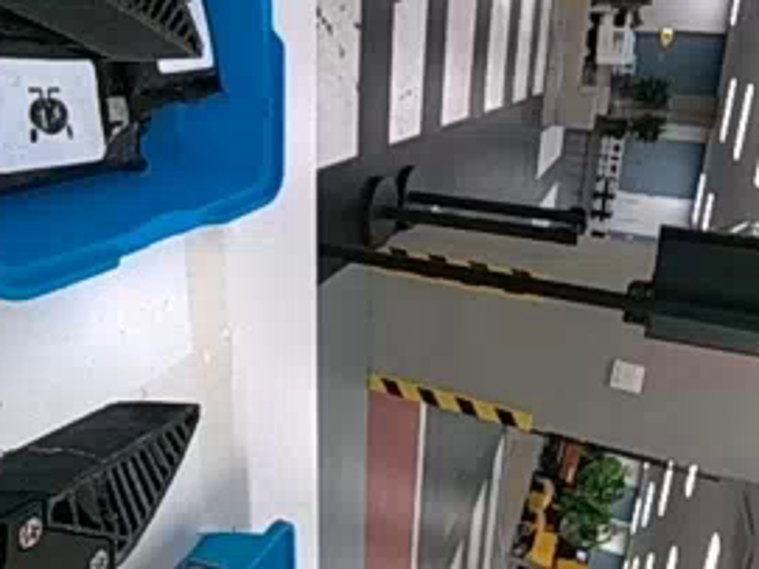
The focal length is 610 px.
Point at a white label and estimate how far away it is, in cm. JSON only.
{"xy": [37, 91], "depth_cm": 31.1}
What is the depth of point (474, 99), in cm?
401.2
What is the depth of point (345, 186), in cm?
244.1
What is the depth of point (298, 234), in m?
0.640
